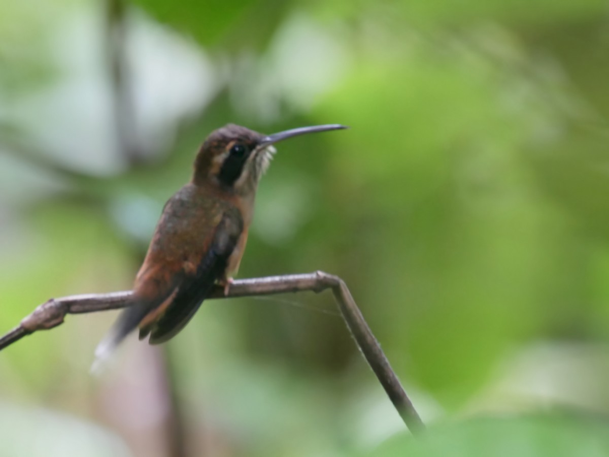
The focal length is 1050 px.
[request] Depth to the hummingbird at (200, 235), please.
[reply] 27.6 centimetres
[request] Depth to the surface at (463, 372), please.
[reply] 37.0 centimetres
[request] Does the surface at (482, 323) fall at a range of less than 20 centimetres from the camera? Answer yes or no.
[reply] No
